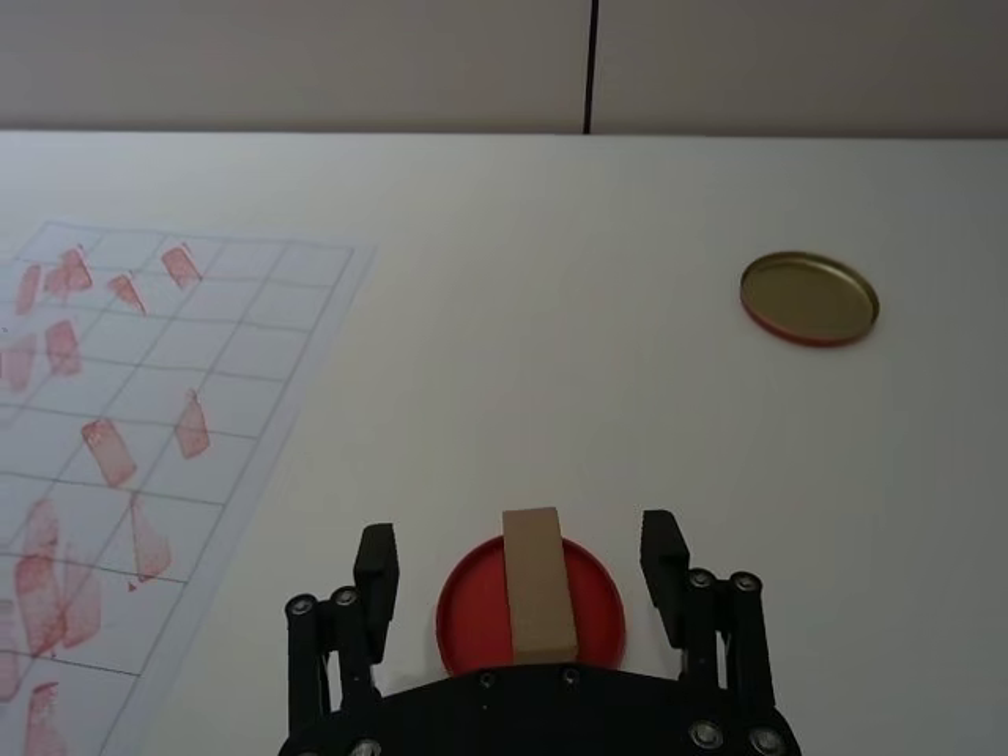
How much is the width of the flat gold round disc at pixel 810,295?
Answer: ~6.8 cm
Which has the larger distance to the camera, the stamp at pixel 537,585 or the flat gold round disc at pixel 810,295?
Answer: The flat gold round disc
